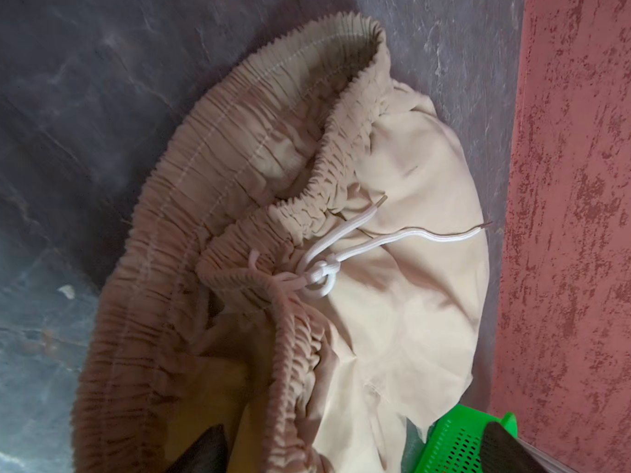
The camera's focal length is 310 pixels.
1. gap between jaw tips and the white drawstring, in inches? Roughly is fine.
~4 inches.
